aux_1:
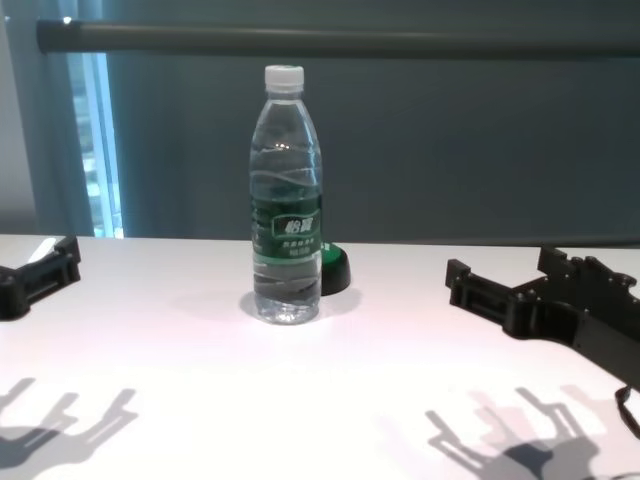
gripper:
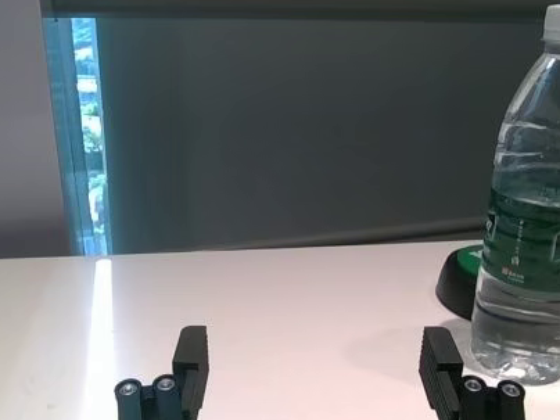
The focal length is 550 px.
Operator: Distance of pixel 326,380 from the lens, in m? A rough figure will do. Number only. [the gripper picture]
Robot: 0.35
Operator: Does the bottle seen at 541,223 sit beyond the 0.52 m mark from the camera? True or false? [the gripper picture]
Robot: false
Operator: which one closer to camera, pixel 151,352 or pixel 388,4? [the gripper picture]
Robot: pixel 151,352
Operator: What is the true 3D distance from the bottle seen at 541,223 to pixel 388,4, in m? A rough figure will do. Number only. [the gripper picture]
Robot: 0.48
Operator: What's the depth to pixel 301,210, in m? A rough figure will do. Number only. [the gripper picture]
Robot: 1.06
